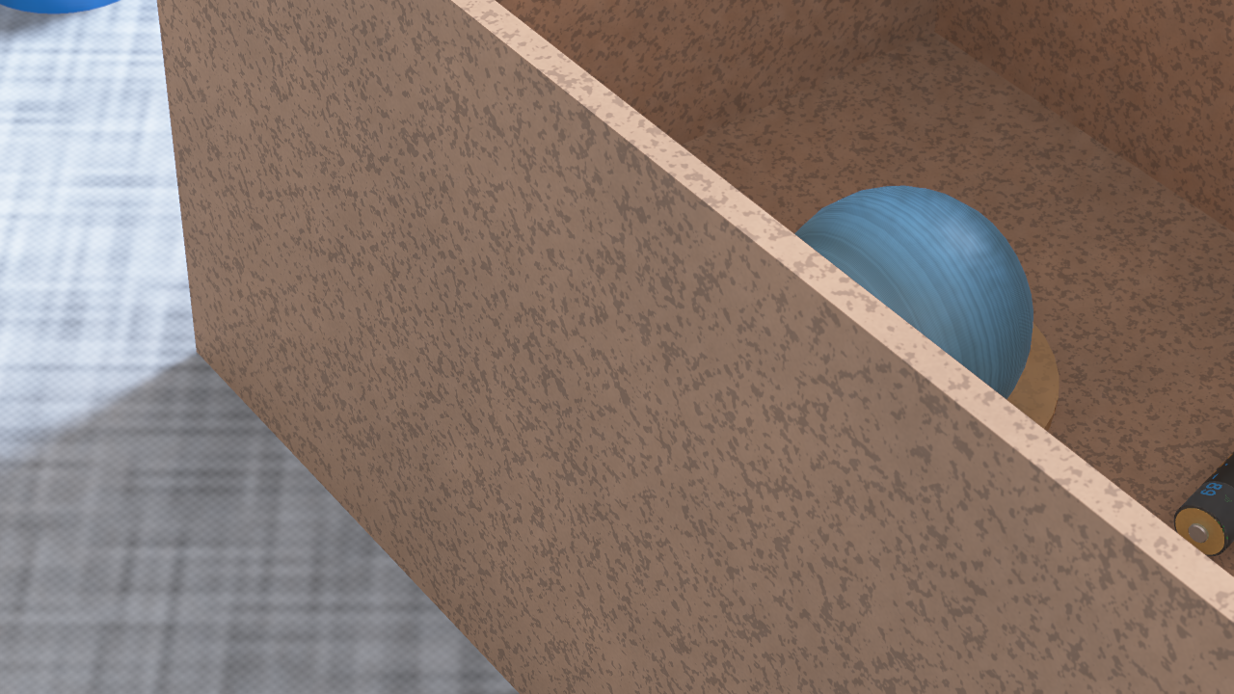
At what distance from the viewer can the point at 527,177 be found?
1.405 feet

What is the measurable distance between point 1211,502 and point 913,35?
21.4cm

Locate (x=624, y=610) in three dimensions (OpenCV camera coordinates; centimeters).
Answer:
(0.1, 5.2, 46.6)

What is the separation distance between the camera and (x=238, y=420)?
587mm

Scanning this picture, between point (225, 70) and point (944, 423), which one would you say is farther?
point (225, 70)

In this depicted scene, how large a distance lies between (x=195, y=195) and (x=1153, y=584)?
300mm

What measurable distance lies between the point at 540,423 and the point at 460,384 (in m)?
0.029

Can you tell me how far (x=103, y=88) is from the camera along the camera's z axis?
0.689m

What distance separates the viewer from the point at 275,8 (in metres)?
0.486

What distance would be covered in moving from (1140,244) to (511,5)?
186 millimetres

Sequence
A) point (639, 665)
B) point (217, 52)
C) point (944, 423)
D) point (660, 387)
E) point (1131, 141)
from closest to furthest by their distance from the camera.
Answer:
point (944, 423), point (660, 387), point (639, 665), point (217, 52), point (1131, 141)

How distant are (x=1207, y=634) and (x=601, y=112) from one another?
13.8cm

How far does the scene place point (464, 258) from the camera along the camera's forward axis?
46.2 cm

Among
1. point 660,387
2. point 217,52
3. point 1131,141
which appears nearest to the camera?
point 660,387

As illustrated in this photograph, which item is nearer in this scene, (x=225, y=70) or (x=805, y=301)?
(x=805, y=301)

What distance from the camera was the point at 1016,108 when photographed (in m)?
0.692

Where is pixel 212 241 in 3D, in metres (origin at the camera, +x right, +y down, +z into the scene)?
(-0.097, -0.025, 0.566)

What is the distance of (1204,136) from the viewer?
25.44 inches

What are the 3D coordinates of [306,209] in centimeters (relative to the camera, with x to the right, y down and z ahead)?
(-6.7, -3.0, 51.4)

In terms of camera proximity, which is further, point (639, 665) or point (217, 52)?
point (217, 52)

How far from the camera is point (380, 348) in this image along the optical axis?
51.1 centimetres

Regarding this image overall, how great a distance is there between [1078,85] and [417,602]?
26.0 centimetres

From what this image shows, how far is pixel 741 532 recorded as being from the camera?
0.417 m
